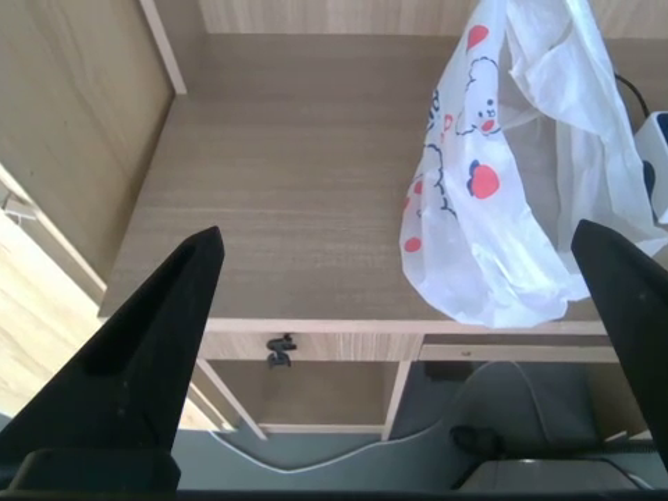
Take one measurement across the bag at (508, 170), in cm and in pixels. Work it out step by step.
Actual size ~ 25.6 cm
Endpoints: (463, 36), (558, 317)
Size in pixels = sqrt((558 - 463)**2 + (317 - 36)**2) = 297 px
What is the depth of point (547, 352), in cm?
55.8
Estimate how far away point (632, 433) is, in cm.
95.5
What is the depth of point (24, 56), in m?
0.371
